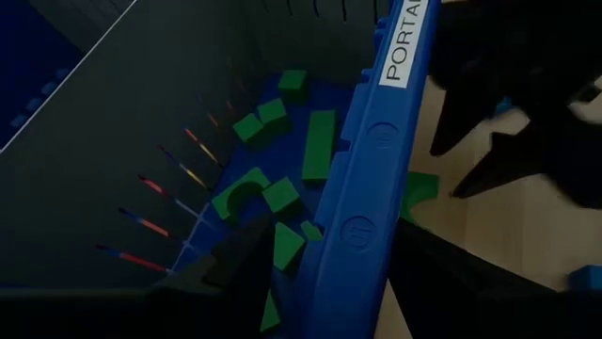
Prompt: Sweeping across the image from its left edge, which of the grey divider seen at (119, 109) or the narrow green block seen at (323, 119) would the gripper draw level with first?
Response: The grey divider

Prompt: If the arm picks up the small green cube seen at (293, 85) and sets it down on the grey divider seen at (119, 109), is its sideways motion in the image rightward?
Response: No

